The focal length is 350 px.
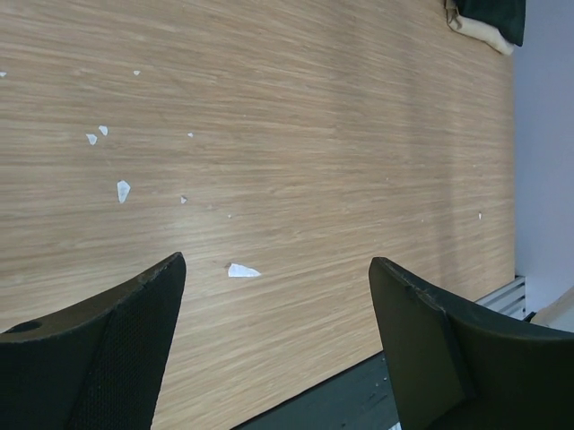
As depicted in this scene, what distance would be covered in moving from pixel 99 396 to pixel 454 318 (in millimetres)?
81

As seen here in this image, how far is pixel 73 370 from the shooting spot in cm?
6.7

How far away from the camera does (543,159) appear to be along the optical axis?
2.300 ft

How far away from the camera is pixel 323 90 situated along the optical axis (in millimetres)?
380

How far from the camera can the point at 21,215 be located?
220 mm

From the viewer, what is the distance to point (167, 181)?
27.8 cm

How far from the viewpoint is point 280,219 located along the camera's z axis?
1.141ft

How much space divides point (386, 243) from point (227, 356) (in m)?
0.247

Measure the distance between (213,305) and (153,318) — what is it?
203mm

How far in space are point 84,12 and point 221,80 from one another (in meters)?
0.107

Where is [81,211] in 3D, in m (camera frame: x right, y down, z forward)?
(-0.143, -0.004, 0.241)

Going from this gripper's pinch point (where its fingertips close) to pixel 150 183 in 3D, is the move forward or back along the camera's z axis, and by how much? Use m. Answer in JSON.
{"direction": "forward", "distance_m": 0.120}

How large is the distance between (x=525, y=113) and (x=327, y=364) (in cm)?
66.5

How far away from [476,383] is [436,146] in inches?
20.20

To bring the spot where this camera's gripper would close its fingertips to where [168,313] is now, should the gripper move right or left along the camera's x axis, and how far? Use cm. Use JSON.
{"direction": "left", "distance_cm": 3.9}

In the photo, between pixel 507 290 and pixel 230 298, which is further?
pixel 507 290

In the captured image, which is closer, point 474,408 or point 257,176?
point 474,408

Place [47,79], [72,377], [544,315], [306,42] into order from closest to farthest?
1. [72,377]
2. [47,79]
3. [306,42]
4. [544,315]

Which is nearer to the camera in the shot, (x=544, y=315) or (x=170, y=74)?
(x=170, y=74)

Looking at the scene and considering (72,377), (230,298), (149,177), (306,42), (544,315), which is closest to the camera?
(72,377)

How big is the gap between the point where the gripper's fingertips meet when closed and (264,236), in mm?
189

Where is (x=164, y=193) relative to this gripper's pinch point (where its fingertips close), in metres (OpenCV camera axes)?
(-0.094, -0.036, 0.128)

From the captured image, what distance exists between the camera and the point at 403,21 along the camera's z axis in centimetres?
46.8

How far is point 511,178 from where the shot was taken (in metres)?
0.711

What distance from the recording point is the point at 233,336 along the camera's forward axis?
0.319m

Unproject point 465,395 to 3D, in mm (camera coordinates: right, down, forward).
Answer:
(37, 37, 73)

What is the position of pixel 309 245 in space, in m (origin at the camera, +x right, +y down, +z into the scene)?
(0.023, 0.031, 0.374)
